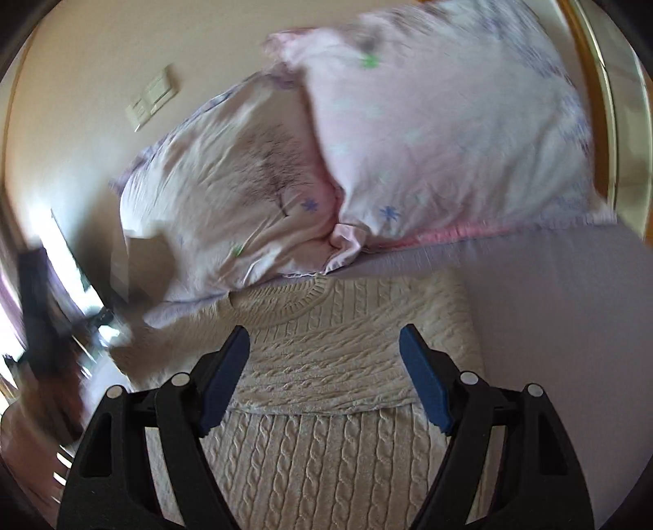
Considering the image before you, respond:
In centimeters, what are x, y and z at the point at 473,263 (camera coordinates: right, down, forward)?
(18.0, -0.4, 26.6)

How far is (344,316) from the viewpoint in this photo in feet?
0.911

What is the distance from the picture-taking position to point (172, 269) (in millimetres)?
406

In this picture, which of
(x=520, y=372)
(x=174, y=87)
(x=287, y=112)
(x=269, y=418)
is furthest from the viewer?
(x=174, y=87)

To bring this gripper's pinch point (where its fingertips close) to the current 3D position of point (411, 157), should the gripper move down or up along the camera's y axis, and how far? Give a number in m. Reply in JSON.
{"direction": "up", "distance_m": 0.157}

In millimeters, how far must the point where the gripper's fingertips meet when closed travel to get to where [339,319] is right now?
151

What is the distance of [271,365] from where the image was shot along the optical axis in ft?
0.854

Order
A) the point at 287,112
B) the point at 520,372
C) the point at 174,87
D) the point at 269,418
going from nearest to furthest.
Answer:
the point at 520,372 < the point at 269,418 < the point at 287,112 < the point at 174,87

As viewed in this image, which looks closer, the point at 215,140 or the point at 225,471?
the point at 225,471

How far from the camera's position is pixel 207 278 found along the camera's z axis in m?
0.400

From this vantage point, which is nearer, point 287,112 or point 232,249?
point 287,112

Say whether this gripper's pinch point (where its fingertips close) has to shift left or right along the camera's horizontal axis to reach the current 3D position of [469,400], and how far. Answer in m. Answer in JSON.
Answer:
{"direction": "right", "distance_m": 0.042}

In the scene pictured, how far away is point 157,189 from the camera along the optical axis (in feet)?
1.153

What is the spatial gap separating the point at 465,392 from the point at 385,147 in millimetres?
257

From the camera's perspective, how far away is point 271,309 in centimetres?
34.5

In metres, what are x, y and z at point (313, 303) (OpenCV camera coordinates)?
(-0.015, 0.047, 0.318)

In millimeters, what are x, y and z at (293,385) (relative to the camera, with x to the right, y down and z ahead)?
(-31, 117, 228)

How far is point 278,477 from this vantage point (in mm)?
149

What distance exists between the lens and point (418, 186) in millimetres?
264

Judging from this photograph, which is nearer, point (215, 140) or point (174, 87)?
point (215, 140)

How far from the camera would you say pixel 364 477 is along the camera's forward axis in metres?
0.133

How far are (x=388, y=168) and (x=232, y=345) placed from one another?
9.79 inches

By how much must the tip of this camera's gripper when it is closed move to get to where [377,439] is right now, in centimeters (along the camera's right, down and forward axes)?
(3.9, 9.6, 2.7)

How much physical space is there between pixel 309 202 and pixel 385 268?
0.140m

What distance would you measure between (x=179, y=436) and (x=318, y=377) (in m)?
0.192

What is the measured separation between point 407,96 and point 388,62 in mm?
51

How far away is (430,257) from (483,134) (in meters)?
0.171
